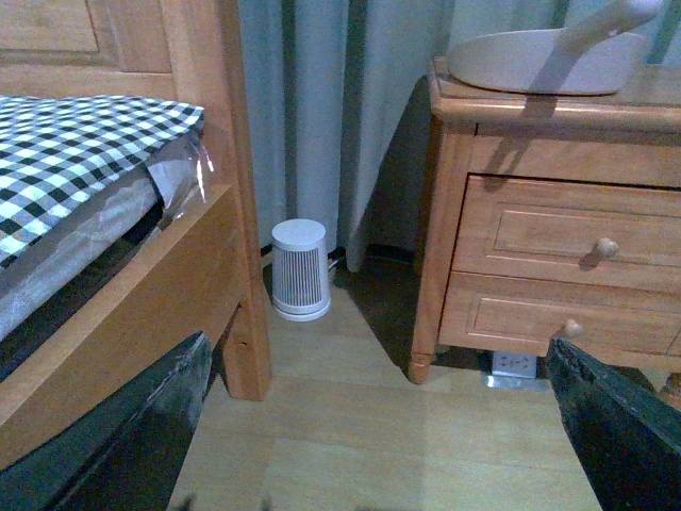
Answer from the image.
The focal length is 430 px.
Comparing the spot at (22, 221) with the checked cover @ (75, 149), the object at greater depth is the checked cover @ (75, 149).
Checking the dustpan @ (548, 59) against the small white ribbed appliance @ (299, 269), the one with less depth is the dustpan.
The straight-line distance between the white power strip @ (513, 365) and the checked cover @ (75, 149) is seven hundred thirty-one millimetres.
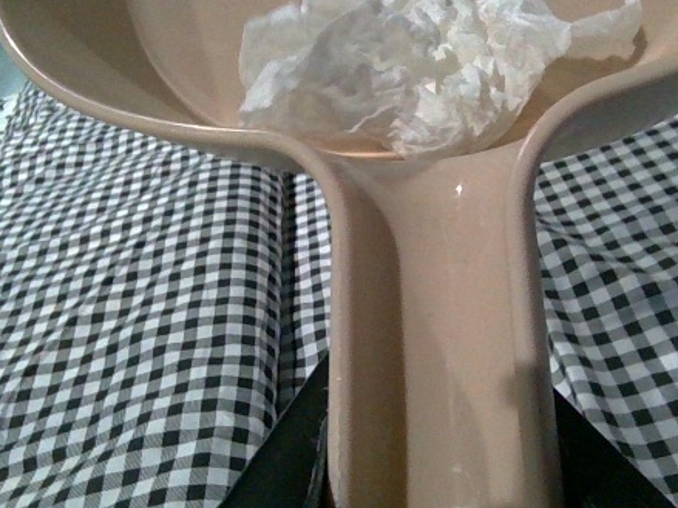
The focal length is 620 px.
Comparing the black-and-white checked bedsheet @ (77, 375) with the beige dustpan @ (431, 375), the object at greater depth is the black-and-white checked bedsheet.
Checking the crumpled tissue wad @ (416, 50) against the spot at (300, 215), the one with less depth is the crumpled tissue wad @ (416, 50).
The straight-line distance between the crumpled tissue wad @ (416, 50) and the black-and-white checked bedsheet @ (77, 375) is four hundred four millimetres.
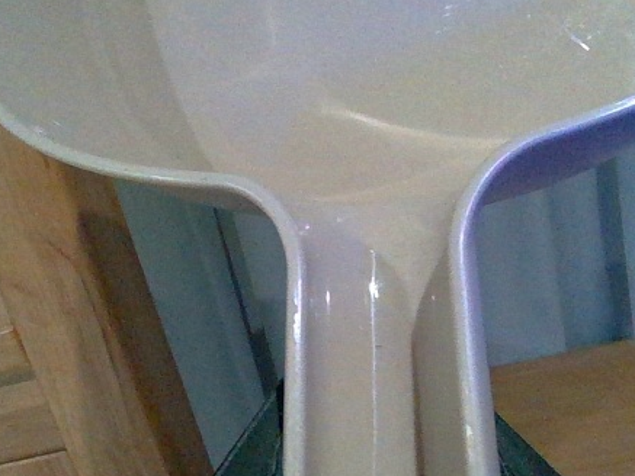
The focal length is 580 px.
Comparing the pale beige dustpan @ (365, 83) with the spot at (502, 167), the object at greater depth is the pale beige dustpan @ (365, 83).
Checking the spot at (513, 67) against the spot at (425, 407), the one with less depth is the spot at (425, 407).
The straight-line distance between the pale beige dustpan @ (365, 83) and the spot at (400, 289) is one hundred one millimetres.
